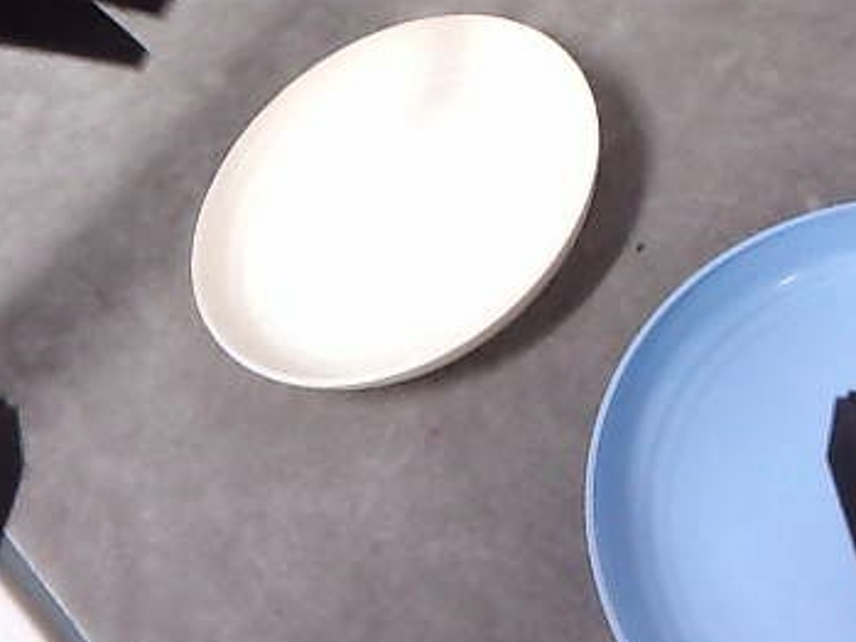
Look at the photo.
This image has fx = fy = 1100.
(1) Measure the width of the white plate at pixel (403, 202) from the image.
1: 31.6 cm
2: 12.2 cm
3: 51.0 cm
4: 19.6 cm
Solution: 4: 19.6 cm
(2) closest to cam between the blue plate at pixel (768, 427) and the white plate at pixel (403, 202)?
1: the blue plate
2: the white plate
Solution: 1: the blue plate
